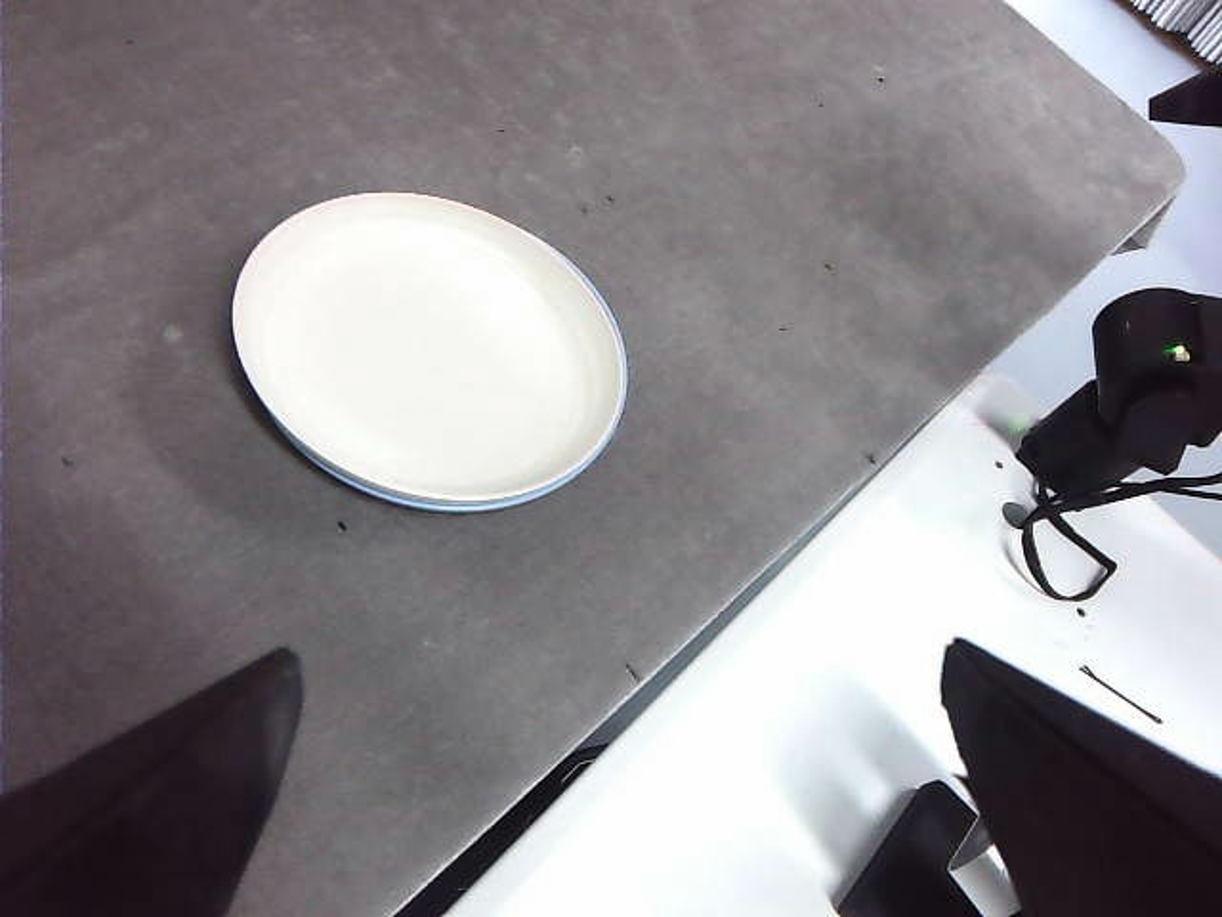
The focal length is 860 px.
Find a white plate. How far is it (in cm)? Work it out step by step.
Pixel: (461, 501)
Endpoints: (239, 278), (615, 428)
Span in the image = sqrt((615 - 239)^2 + (428 - 278)^2) = 405 px
Actual span: about 21.4 cm
Distance = focal length * actual span / span in the image = 860 * 21.4 / 405 = 45.4 cm
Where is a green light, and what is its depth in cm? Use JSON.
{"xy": [1179, 354], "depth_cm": 46.8}
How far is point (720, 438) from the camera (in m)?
0.52
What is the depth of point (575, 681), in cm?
41.8
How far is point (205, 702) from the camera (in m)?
0.10
